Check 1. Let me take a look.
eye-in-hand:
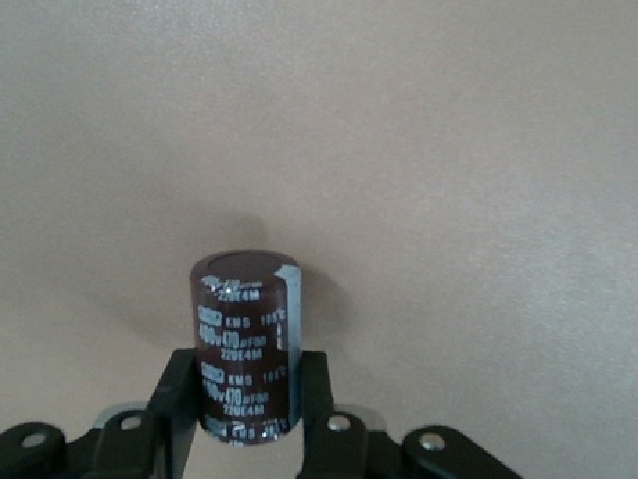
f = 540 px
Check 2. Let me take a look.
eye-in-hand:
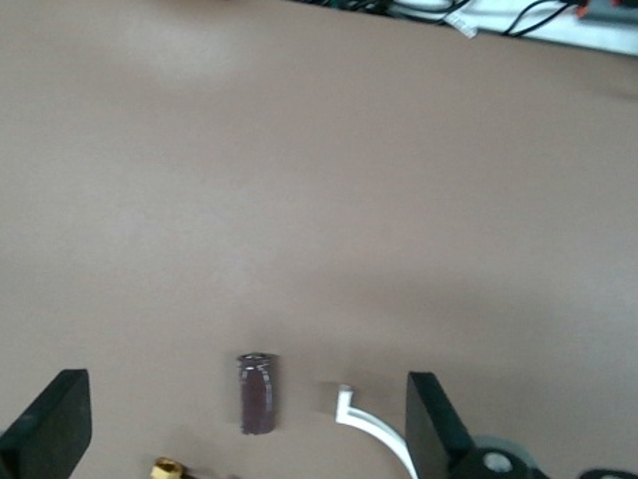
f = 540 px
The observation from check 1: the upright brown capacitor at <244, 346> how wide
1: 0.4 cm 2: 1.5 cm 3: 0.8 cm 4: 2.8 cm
4
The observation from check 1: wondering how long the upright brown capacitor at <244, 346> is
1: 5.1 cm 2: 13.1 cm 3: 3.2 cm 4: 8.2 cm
1
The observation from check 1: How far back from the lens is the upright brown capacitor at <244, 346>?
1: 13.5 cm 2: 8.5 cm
1
